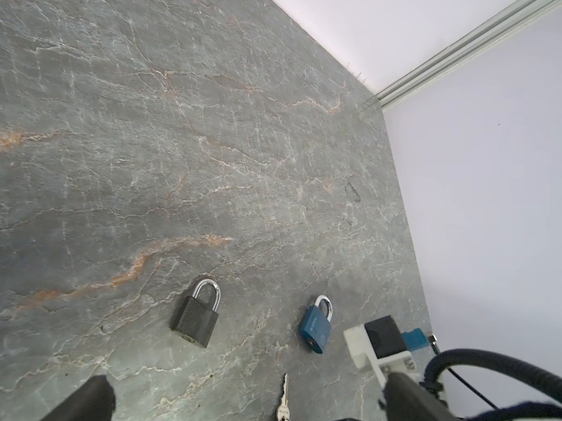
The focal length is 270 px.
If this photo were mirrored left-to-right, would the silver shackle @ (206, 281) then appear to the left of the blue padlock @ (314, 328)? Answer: no
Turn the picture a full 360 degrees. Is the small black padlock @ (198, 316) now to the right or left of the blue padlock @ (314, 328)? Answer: left
